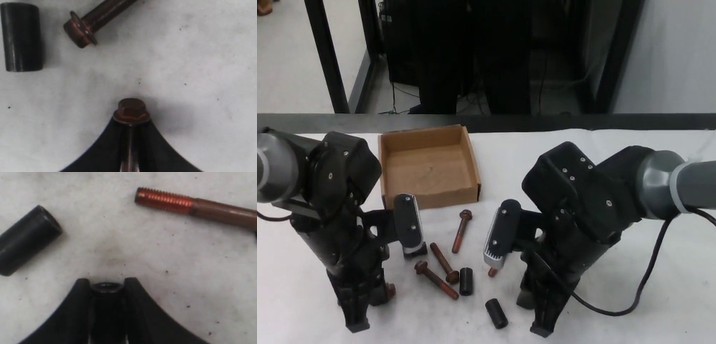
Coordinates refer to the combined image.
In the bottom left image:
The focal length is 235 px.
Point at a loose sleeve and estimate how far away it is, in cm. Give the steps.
Pixel: (22, 241)
Endpoints: (9, 227), (33, 256)
Span in the image = √((33 - 9)² + (256 - 227)²) = 38 px
Actual span ≈ 1.6 cm
Distance from the camera = focal length · actual span / span in the image = 235 · 1.6 / 38 = 9.9 cm
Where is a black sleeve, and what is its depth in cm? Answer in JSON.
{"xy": [106, 311], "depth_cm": 10.3}
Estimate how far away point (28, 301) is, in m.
0.115
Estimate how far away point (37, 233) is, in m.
0.097
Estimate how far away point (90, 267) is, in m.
0.112
